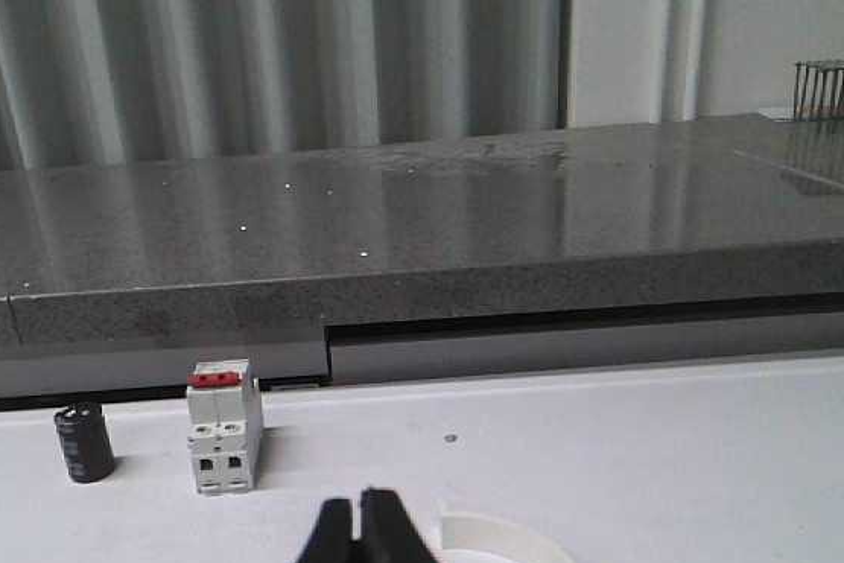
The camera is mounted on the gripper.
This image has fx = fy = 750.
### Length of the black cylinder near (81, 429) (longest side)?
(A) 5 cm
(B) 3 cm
A

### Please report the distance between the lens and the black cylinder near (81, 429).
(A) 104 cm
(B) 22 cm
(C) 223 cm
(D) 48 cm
D

